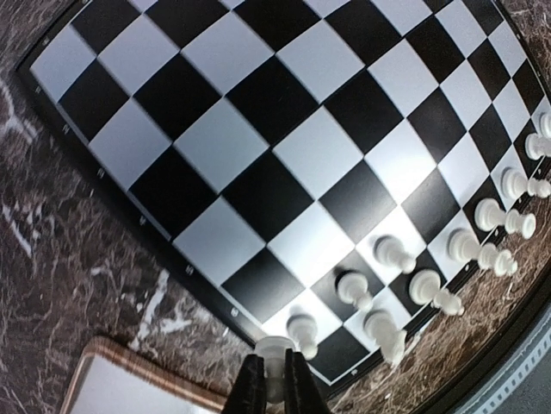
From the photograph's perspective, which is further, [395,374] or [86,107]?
[395,374]

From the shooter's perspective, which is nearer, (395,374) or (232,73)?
(232,73)

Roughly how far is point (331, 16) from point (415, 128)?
0.233 ft

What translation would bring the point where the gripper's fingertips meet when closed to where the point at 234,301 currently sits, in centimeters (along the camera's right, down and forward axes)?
(-1.9, -0.7, 5.1)

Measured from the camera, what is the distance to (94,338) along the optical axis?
0.498ft

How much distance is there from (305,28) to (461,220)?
0.14m

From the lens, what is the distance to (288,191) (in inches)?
5.36

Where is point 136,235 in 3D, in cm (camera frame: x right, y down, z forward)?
(-6.4, 1.3, 13.5)

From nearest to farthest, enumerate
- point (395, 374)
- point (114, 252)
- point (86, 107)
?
point (86, 107)
point (114, 252)
point (395, 374)

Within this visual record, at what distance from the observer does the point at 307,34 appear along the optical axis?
0.12 metres

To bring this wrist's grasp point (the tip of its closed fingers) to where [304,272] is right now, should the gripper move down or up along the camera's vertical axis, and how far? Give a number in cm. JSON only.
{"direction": "up", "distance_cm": 2.2}

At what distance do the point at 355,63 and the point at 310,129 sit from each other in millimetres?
42

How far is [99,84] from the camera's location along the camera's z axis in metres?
0.12

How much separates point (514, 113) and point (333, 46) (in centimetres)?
13.1

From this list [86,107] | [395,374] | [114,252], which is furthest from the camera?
[395,374]

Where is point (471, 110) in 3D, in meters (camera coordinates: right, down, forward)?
(0.118, -0.056, 0.137)

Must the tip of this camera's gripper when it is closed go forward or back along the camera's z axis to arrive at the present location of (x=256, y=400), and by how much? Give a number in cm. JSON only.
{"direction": "back", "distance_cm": 2.6}

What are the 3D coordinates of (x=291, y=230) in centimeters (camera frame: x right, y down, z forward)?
(1.1, 1.1, 14.0)

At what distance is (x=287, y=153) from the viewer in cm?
13.3

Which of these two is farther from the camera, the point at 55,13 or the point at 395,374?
the point at 395,374

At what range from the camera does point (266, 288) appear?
0.471 ft

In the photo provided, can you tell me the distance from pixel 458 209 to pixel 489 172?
34 mm

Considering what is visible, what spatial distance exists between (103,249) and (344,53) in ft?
0.54

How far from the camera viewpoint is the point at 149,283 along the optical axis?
0.510 feet

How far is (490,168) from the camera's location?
0.14m

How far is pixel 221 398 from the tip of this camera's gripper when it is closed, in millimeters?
108

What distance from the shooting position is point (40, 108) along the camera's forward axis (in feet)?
0.39
